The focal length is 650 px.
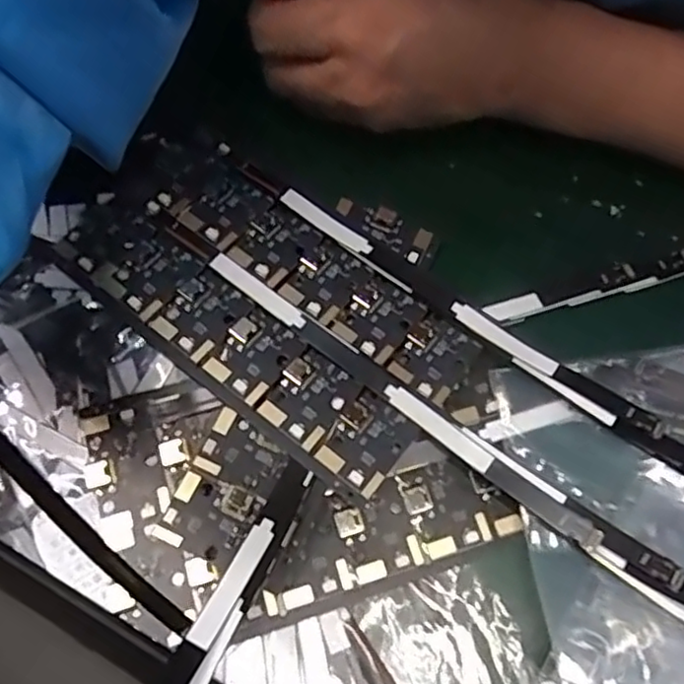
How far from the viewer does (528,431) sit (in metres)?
0.204

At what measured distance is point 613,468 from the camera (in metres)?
0.196

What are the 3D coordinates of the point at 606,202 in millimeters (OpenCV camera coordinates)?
(99, -52, 241)

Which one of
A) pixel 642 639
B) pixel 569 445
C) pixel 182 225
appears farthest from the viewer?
pixel 182 225

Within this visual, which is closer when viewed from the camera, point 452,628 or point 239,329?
point 452,628

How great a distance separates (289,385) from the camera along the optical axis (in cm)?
20.0

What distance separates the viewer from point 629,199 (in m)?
0.242

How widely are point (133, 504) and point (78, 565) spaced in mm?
22

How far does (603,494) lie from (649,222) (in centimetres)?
10.7

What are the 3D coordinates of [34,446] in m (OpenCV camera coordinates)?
(-0.094, 0.032, 0.197)

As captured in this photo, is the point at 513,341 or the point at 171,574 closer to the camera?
the point at 171,574

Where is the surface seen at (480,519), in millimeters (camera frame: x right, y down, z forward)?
(42, 54, 197)

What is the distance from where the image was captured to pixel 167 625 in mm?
180

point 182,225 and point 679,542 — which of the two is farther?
point 182,225

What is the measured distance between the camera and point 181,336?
0.670 feet

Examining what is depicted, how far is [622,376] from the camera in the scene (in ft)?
0.680

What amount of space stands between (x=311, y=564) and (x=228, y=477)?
35 mm

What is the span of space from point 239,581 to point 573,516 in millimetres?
94

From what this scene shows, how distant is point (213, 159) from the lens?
236mm

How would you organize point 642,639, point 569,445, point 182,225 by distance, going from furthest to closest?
point 182,225 > point 569,445 > point 642,639

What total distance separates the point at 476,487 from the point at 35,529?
132 mm

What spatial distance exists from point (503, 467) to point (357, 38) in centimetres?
13.9

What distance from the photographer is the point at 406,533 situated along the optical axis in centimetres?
19.4
